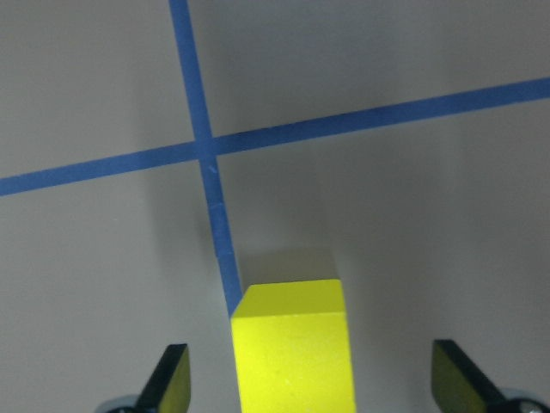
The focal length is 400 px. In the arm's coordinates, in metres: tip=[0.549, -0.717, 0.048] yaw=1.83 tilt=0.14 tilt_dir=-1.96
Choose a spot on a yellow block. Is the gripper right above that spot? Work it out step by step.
Yellow block: pixel (292, 353)
Where the gripper would land: (308, 348)
Error right in the picture ≈ -0.007 m
Error up in the picture ≈ -0.002 m
Picture right, in the arm's axes = (cos(yaw), sin(yaw)) = (cos(1.83), sin(1.83)) = (-0.256, 0.967)
Picture up, in the arm's axes = (-sin(yaw), cos(yaw)) = (-0.967, -0.256)
Move = error right × picture right + error up × picture up = -0.007 × (-0.256, 0.967) + (-0.002) × (-0.967, -0.256) = (0.004, -0.006) m
Target = tip + move = (0.549, -0.717) + (0.004, -0.006) = (0.553, -0.723) m
Length of the move = √(0.004² + (-0.006)²) = 0.007 m
Lined up (within 0.02 m)? 0.007 < 0.02, so yes
